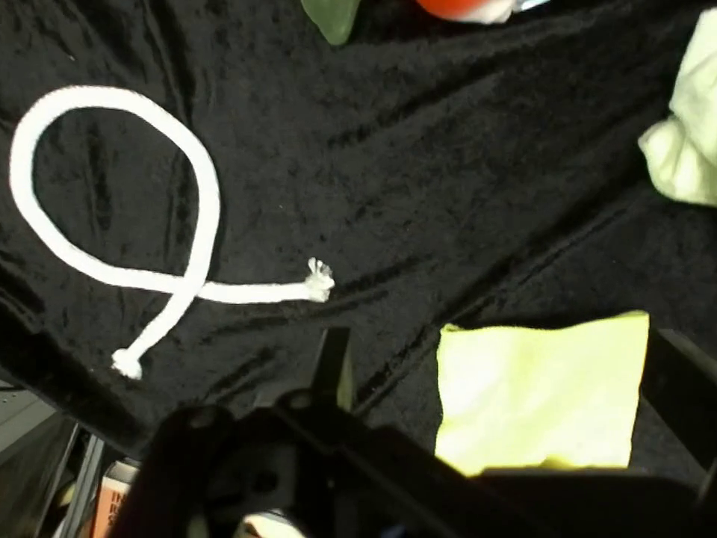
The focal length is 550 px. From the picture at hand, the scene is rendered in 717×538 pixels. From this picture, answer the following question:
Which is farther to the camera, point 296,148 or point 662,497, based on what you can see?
point 296,148

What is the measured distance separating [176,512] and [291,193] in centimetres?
33.2

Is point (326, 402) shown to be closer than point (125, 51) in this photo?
Yes

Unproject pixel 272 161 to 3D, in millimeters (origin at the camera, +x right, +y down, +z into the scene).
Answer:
(-61, -77, 400)

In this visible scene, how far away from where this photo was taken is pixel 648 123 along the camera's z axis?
34.1 centimetres

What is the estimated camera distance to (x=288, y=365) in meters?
0.442

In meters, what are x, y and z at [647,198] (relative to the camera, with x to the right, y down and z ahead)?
(0.192, -0.047, 0.352)

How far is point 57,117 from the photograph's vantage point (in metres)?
0.424

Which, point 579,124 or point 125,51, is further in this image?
point 125,51

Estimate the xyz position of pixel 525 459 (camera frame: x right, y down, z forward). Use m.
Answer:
(0.125, 0.142, 0.400)

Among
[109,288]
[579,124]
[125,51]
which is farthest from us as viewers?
[109,288]

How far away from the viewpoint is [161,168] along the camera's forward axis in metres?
0.418

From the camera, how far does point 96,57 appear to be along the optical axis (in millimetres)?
407

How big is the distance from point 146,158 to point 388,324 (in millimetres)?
218

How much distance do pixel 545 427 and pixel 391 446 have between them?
33.7cm

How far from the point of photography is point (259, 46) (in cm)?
38.1

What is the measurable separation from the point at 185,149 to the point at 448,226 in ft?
0.645

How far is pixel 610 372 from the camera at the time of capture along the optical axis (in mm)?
369

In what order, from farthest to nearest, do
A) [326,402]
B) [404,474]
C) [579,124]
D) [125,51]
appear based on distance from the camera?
[125,51], [579,124], [326,402], [404,474]

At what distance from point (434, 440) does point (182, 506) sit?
370mm

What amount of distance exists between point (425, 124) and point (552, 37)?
0.315 ft

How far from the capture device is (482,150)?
36.8cm

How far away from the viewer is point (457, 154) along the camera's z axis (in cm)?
37.2
